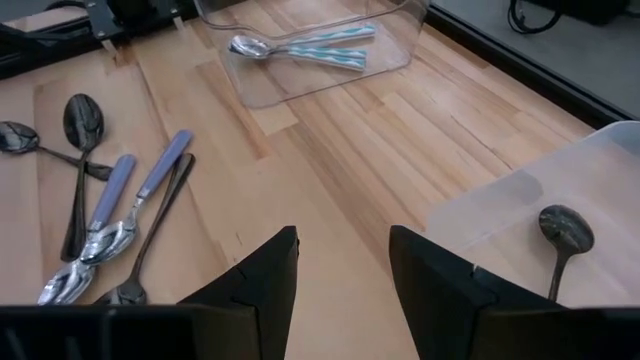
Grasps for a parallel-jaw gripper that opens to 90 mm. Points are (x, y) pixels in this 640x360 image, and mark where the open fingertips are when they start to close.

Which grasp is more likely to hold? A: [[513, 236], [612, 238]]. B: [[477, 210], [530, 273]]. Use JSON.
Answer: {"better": "A", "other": "misses"}

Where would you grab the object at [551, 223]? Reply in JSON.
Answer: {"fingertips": [[506, 229], [620, 247]]}

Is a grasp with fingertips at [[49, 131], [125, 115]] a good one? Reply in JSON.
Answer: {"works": true}

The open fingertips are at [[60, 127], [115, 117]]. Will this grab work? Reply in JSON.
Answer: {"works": true}

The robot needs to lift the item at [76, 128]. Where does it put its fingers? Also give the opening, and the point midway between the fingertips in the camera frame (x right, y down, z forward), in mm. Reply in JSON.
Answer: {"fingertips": [[59, 132], [114, 122]], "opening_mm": 63, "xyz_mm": [-270, -63, 376]}

